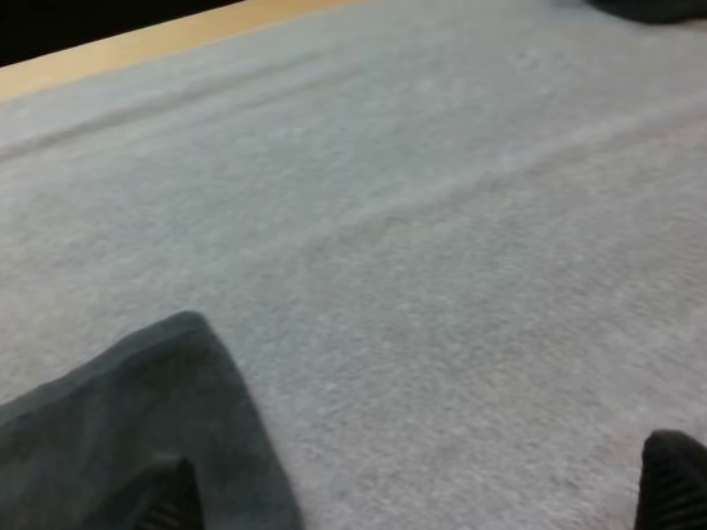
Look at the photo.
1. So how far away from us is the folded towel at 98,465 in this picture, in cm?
I'd say 31.7 centimeters.
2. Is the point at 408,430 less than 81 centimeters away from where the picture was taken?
yes
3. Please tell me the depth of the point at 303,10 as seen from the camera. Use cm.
I'd say 55.1 centimeters.
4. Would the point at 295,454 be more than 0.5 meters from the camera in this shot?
no
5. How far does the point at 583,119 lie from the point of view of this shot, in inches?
Around 17.7 inches.
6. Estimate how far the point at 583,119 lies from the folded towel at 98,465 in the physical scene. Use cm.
31.6 centimeters or so.
